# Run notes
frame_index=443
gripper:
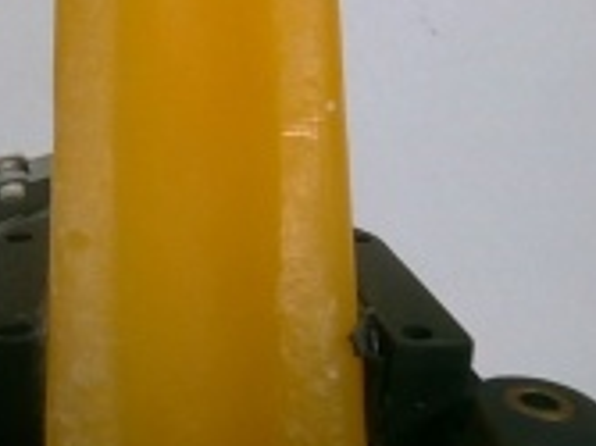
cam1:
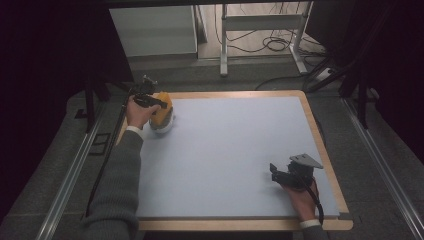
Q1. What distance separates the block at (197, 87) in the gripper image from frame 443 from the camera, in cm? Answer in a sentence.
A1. It's 8.9 cm away.

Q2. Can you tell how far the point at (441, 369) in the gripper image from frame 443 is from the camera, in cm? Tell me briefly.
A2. 8.3 cm, roughly.

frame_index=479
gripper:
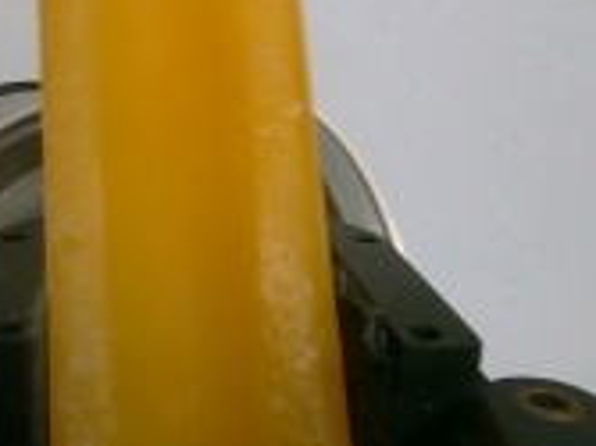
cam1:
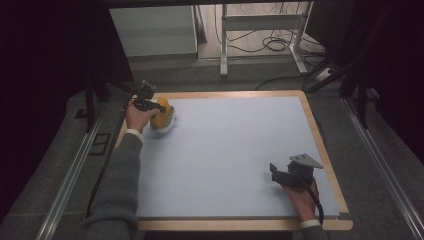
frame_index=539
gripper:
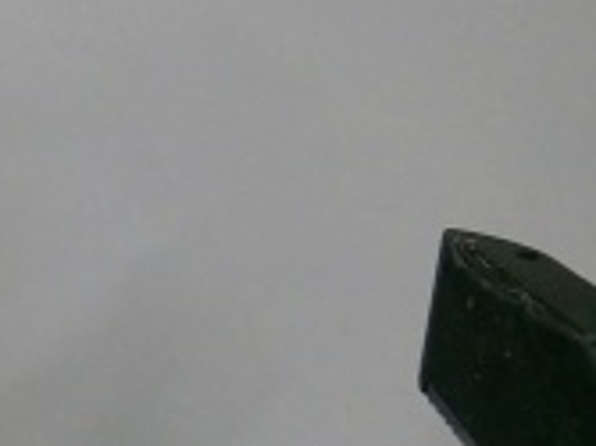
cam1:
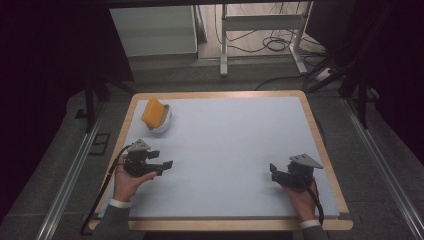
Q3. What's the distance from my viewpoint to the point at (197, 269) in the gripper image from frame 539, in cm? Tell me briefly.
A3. Estimated at 19.2 cm.

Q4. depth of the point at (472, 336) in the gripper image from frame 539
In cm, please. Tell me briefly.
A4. Approximately 10.4 cm.

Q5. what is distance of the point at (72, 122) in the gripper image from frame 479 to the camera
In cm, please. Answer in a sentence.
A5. The camera is 8.8 cm from the point at (72, 122) in the gripper image from frame 479.

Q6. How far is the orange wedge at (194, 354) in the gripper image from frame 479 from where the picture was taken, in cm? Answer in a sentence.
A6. It's roughly 8.1 cm from the lens.

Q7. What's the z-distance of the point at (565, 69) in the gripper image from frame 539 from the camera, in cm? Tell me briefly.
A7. 29.0 cm or so.

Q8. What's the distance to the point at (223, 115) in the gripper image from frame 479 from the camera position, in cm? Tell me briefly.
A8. Estimated at 9.2 cm.

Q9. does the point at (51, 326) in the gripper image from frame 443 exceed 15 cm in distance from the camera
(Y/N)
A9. N

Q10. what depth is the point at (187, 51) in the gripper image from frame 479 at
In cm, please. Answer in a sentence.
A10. I'd estimate 9.4 cm.

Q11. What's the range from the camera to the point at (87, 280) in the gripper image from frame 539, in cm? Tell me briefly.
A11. Roughly 17.8 cm from the viewpoint.

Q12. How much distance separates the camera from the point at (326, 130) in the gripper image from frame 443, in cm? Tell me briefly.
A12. Roughly 9.1 cm.

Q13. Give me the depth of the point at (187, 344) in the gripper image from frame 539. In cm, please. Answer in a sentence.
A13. The camera is 17.8 cm from the point at (187, 344) in the gripper image from frame 539.

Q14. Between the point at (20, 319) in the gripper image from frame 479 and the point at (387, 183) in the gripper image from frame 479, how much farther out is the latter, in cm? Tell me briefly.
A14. Something like 12.6 cm.

